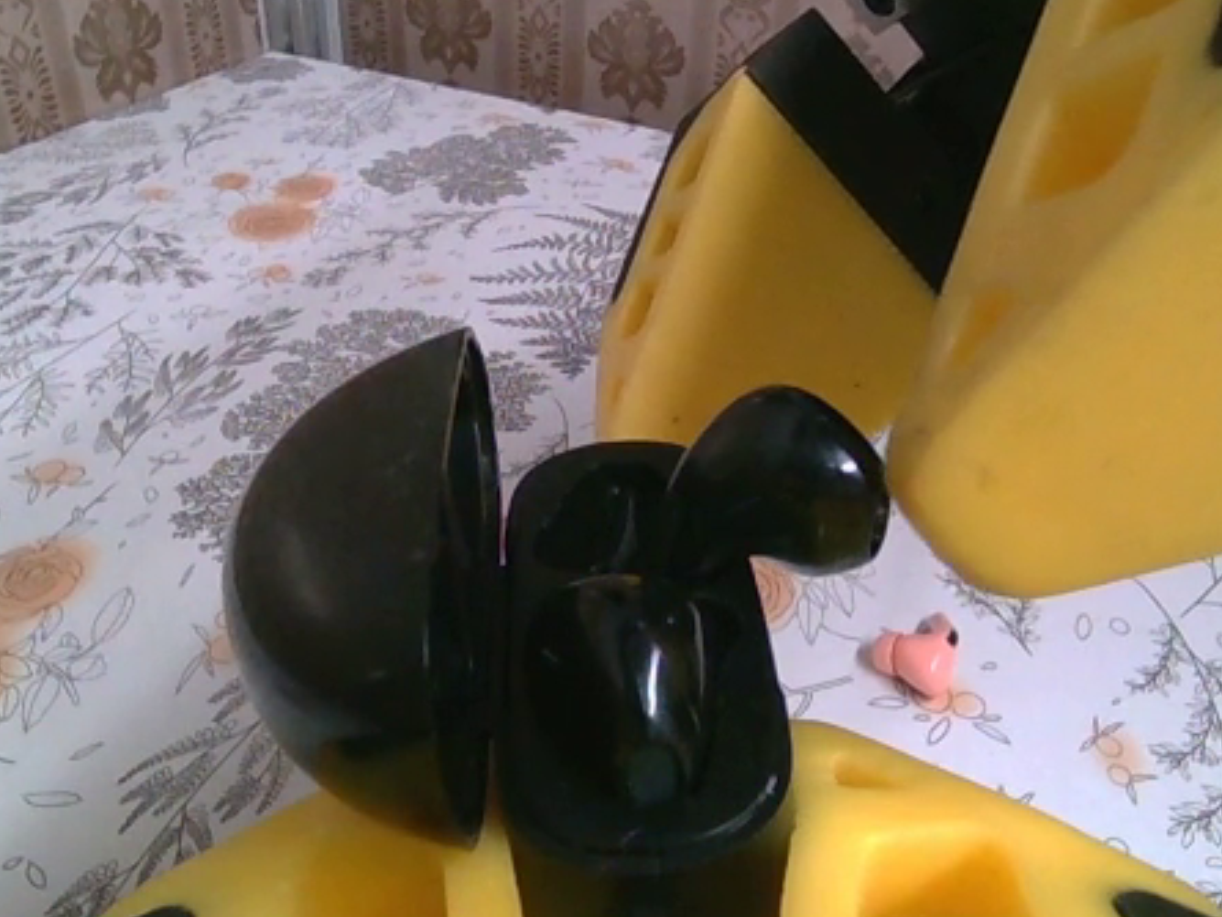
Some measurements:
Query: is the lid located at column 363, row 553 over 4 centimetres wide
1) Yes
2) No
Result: 2
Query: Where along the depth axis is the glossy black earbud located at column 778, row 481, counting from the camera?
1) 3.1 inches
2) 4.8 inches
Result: 1
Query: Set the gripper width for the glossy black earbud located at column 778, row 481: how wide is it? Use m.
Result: 0.016 metres.
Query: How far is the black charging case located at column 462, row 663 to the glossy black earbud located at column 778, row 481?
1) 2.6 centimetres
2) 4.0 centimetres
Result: 1
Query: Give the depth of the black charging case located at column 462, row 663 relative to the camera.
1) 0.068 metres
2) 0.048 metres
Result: 1
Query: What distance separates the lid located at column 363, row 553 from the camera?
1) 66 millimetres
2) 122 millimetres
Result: 1
